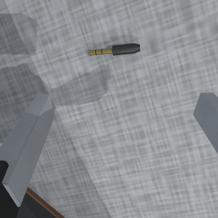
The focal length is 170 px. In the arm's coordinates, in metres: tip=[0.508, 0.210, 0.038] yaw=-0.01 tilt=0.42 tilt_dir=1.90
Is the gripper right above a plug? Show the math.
Plug: pixel (117, 49)
Where the gripper would land: (129, 79)
Offset right in the picture ≈ -0.013 m
Offset up in the picture ≈ 0.036 m
Picture right, in the arm's axes = (cos(yaw), sin(yaw)) = (cos(-0.01), sin(-0.01)) = (1.000, -0.010)
Picture up, in the arm's axes = (-sin(yaw), cos(yaw)) = (0.010, 1.000)
Move = offset right * picture right + offset up * picture up = -0.013 * (1.000, -0.010) + 0.036 * (0.010, 1.000) = (-0.013, 0.036) m
Target = tip + move = (0.508, 0.210) + (-0.013, 0.036) = (0.495, 0.246) m
Length of the move = sqrt((-0.013)^2 + 0.036^2) = 0.038 m
Lined up (within 0.02 m)? 0.038 >= 0.02, so no
